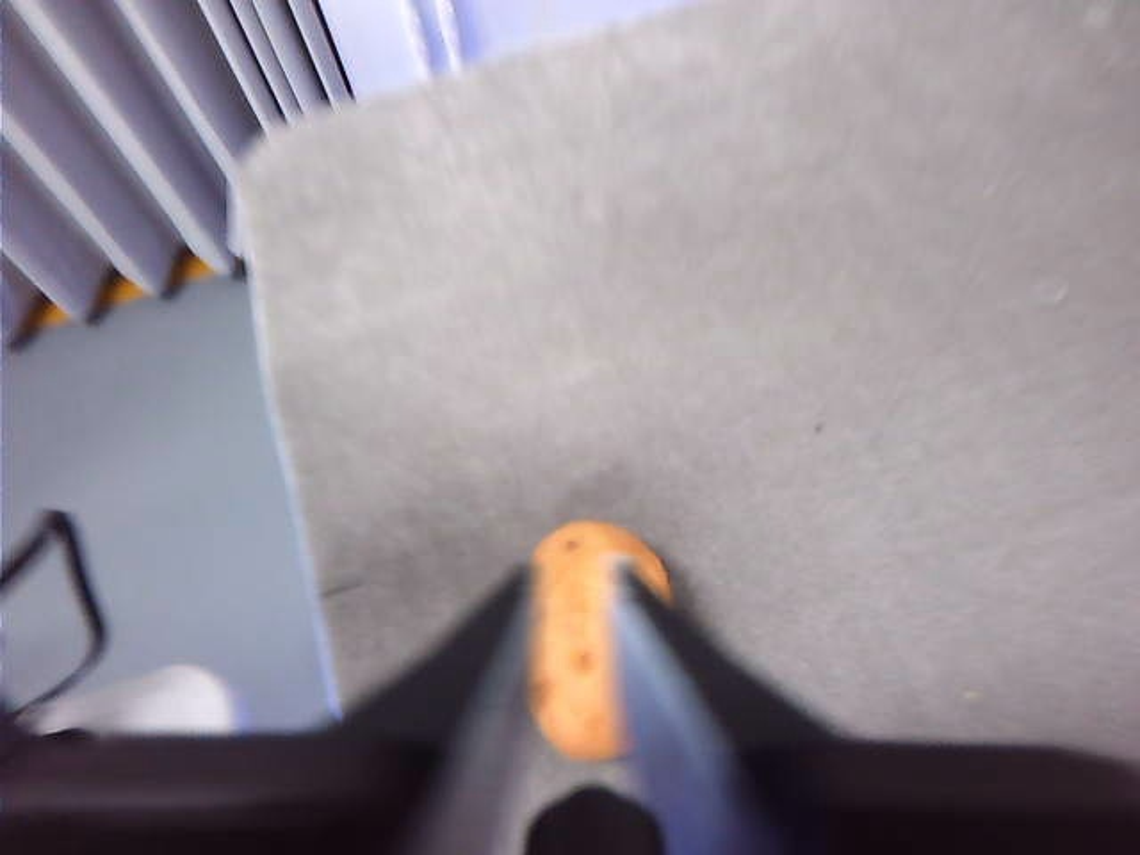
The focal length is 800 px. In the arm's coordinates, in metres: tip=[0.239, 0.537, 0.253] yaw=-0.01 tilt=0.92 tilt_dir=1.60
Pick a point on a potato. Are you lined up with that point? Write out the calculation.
Potato: pixel (581, 649)
Going straight down, the gripper lands at: (607, 802)
Error right in the picture ≈ -0.008 m
Error up in the picture ≈ 0.045 m
Picture right, in the arm's axes = (cos(yaw), sin(yaw)) = (cos(-0.01), sin(-0.01)) = (1.000, -0.010)
Picture up, in the arm's axes = (-sin(yaw), cos(yaw)) = (0.010, 1.000)
Move = error right · picture right + error up · picture up = -0.008 · (1.000, -0.010) + 0.045 · (0.010, 1.000) = (-0.008, 0.045) m
Goal = tip + move = (0.239, 0.537) + (-0.008, 0.045) = (0.231, 0.582) m
Length of the move = √((-0.008)² + 0.045²) = 0.046 m
Lined up (within 0.02 m)? 0.046 ≥ 0.02, so no
